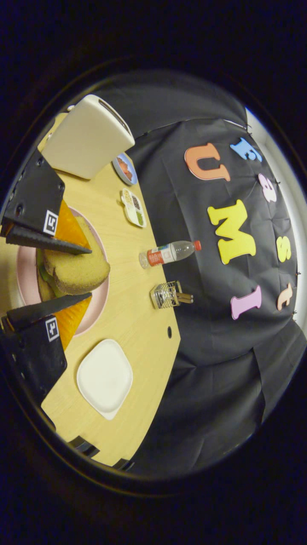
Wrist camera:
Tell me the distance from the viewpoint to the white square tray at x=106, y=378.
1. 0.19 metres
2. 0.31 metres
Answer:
1. 0.19 metres
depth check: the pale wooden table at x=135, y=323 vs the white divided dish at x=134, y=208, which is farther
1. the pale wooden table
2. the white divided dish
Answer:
2. the white divided dish
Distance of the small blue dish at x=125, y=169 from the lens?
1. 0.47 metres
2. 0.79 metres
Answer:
1. 0.47 metres
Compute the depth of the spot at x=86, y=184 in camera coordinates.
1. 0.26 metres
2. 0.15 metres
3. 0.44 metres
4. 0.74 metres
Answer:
1. 0.26 metres
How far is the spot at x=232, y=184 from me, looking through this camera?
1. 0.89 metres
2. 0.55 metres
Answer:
2. 0.55 metres
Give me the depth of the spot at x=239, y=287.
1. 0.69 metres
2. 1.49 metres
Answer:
1. 0.69 metres
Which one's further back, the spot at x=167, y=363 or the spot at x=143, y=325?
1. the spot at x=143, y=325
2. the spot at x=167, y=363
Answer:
2. the spot at x=167, y=363
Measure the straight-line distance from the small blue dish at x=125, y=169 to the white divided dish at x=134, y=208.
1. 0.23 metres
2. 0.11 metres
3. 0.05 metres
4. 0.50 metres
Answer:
1. 0.23 metres
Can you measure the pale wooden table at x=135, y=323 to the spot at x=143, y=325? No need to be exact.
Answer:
0.05 metres
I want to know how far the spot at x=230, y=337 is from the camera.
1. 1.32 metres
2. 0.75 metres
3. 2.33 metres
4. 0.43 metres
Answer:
2. 0.75 metres
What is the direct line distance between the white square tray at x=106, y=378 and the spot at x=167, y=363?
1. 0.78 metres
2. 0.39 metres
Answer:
2. 0.39 metres
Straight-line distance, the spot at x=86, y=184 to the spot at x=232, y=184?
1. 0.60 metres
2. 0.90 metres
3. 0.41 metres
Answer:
2. 0.90 metres
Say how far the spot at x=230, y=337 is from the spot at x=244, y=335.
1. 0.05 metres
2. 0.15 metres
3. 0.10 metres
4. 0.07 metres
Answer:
2. 0.15 metres
